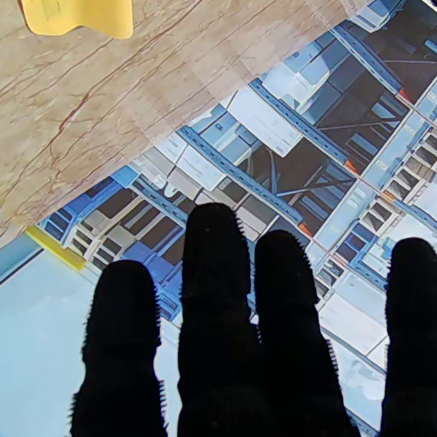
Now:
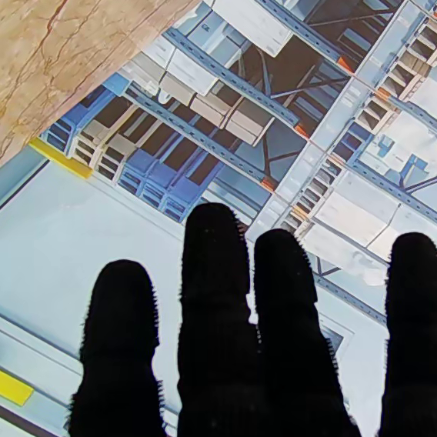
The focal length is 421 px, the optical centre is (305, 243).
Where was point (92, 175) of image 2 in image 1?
[85, 267]
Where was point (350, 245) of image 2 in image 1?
[350, 353]
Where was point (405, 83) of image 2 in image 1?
[409, 187]
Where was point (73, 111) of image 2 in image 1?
[77, 200]
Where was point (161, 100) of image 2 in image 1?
[167, 193]
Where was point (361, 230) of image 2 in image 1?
[361, 336]
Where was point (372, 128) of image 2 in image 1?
[376, 229]
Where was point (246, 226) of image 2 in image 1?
hidden
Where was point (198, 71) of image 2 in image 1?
[207, 167]
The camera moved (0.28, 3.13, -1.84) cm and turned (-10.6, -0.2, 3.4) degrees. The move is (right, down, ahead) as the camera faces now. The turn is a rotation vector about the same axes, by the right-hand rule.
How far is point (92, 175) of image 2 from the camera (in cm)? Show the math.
In image 1: (85, 267)
Lens distortion: small
Without the rotation = (85, 267) rotated by (10.6, 0.2, -3.4) degrees = (86, 202)
Shift in y = 202 - 175 = 27 px
Pixels from centre = 202 - 243 = -41 px
Depth = (focal length × move down - pixels from centre × move ahead) / shift = (421 × 3.13 - (-41) × (-1.84)) / 27 = (1317.73 - 75.44) / 27 = 1242.29 / 27 = 46.0 cm
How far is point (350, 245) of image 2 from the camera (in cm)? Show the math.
In image 1: (350, 353)
Lens distortion: small
Without the rotation = (350, 353) rotated by (10.6, 0.2, -3.4) degrees = (354, 270)
Shift in y = 270 - 245 = 25 px
Pixels from centre = 270 - 243 = 27 px
Depth = (focal length × move down - pixels from centre × move ahead) / shift = (421 × 3.13 - 27 × (-1.84)) / 25 = (1317.73 - (-49.68)) / 25 = 1367.41 / 25 = 54.7 cm
